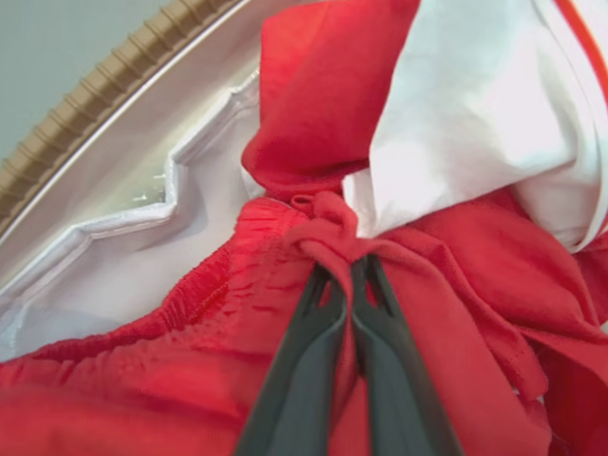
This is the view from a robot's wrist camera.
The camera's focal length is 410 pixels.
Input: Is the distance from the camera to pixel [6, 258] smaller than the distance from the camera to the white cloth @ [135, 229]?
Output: yes
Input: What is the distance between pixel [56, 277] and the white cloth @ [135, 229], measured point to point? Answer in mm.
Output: about 31 mm
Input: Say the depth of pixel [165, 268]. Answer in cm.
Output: about 18.0 cm
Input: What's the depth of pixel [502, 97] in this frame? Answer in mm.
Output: about 123 mm
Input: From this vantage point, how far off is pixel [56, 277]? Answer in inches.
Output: about 5.9 in
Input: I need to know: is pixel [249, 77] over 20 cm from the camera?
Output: no
